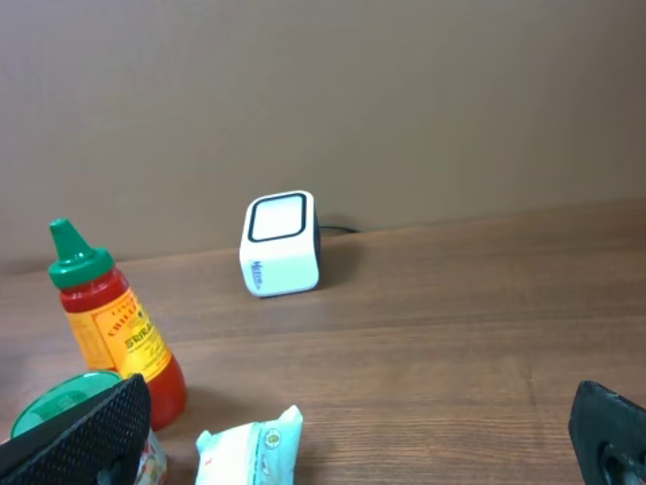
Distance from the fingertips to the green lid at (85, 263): twenty-eight centimetres.
